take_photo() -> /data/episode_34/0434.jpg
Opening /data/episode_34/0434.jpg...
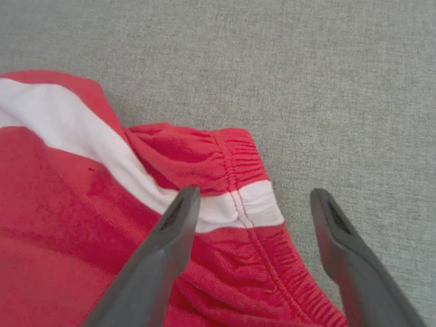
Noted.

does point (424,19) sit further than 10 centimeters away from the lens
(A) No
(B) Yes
(B) Yes
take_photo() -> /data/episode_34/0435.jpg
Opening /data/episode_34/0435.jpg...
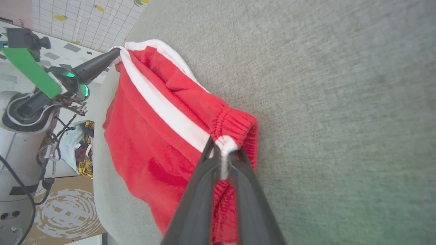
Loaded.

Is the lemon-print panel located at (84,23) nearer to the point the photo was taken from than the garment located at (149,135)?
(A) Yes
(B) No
(B) No
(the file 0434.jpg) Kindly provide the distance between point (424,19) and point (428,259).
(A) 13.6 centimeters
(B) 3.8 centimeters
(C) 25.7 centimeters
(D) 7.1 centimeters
(A) 13.6 centimeters
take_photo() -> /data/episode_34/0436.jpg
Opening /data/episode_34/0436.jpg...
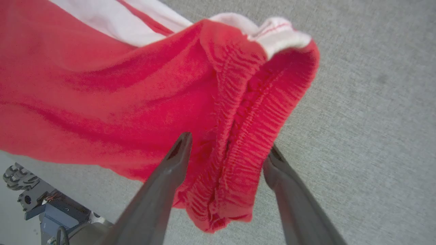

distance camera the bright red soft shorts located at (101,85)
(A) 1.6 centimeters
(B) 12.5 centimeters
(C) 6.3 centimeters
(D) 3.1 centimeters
(B) 12.5 centimeters
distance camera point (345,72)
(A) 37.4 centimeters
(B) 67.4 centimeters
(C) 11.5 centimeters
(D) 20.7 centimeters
(C) 11.5 centimeters
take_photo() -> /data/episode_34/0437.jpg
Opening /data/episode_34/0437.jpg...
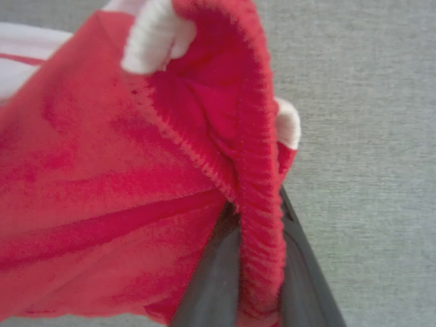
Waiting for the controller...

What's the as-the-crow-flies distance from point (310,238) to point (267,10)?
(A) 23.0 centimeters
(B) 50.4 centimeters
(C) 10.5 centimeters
(C) 10.5 centimeters
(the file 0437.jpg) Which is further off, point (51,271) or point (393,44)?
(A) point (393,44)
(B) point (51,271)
(B) point (51,271)
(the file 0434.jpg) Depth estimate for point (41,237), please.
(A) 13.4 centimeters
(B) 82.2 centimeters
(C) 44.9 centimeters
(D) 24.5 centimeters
(A) 13.4 centimeters
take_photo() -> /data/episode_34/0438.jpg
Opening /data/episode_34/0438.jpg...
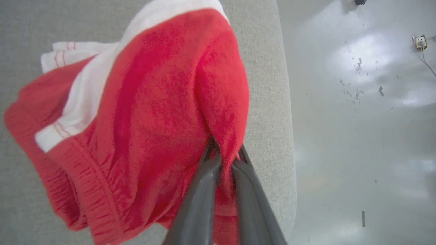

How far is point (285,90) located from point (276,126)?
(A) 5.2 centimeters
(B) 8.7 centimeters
(A) 5.2 centimeters
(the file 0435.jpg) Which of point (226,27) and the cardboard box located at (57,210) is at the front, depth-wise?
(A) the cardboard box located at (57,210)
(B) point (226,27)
(B) point (226,27)
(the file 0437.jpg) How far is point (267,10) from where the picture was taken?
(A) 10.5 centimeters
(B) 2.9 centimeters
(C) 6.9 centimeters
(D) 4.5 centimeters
(A) 10.5 centimeters
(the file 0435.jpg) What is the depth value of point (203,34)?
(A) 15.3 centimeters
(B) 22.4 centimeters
(A) 15.3 centimeters
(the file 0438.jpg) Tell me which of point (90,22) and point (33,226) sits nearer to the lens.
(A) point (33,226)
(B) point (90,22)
(A) point (33,226)
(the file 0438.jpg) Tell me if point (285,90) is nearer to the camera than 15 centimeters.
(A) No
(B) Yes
(A) No
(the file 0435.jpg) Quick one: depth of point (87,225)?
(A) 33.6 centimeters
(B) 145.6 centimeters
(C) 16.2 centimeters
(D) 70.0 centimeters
(B) 145.6 centimeters
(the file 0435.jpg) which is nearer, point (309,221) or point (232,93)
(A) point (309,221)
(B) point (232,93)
(A) point (309,221)
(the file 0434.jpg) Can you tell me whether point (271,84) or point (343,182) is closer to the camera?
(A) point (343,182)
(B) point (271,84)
(A) point (343,182)
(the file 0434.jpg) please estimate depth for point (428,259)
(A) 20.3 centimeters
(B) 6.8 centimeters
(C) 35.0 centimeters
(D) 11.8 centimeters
(D) 11.8 centimeters
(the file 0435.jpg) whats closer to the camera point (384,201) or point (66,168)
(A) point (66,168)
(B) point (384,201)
(B) point (384,201)
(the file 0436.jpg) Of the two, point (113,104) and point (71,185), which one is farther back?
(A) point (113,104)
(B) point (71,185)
(B) point (71,185)
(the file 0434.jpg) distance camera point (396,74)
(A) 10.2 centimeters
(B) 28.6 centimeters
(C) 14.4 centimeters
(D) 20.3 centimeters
(C) 14.4 centimeters
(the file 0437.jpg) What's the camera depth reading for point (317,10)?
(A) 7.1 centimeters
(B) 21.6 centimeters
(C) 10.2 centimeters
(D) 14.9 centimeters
(C) 10.2 centimeters
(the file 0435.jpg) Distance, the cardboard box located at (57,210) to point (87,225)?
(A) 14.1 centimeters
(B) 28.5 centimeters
(B) 28.5 centimeters
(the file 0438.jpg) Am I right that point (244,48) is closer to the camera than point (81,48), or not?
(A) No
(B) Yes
(A) No
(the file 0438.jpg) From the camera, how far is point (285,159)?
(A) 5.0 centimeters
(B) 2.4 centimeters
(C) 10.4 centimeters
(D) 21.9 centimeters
(D) 21.9 centimeters
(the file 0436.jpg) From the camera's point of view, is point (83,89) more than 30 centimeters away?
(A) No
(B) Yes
(A) No
